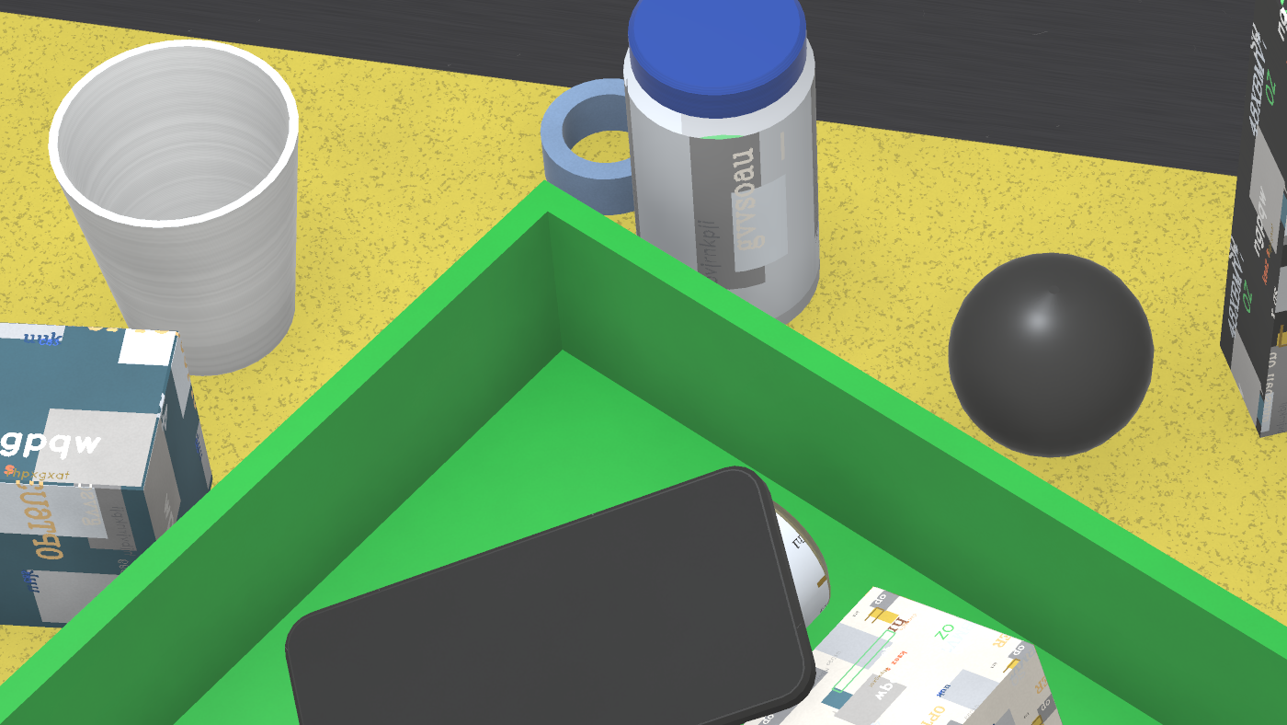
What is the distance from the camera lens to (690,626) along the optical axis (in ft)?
3.730

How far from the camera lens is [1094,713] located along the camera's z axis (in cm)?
122.7

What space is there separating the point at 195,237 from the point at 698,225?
0.534 feet

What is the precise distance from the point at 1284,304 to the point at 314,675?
1.076 ft

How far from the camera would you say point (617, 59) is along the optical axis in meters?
2.457

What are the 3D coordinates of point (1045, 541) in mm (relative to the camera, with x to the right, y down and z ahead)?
(123, 55, 1198)

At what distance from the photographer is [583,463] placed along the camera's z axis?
4.257 ft

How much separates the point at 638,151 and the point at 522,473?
0.375 feet

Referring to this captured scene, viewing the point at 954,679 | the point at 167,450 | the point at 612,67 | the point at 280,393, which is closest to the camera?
the point at 954,679

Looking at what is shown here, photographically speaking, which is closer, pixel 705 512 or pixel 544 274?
pixel 705 512

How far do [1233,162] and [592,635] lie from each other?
4.277 feet

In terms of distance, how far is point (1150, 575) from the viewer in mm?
1171

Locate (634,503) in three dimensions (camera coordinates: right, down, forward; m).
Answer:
(-0.003, 0.042, 1.156)

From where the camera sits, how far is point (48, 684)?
3.836 feet

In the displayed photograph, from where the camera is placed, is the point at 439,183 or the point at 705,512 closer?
the point at 705,512

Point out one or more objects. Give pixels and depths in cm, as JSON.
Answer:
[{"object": "jar", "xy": [727, 143], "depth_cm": 124.4}, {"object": "ball", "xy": [1051, 354], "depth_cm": 124.4}]

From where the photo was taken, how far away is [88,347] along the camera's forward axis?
48.80 inches

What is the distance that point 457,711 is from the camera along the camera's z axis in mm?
1152
